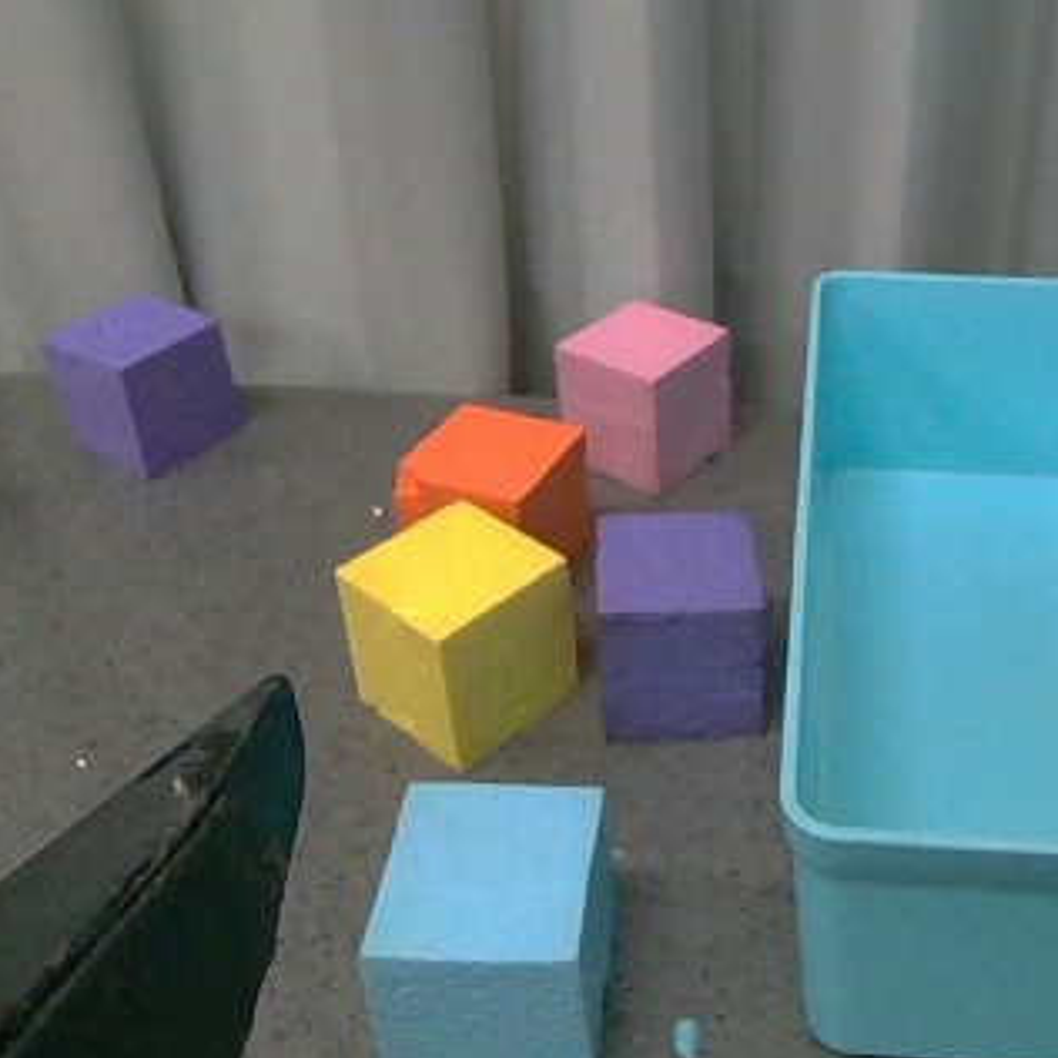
How broad is the purple block at column 145, row 383 (cm)?
Approximately 8.1 cm.
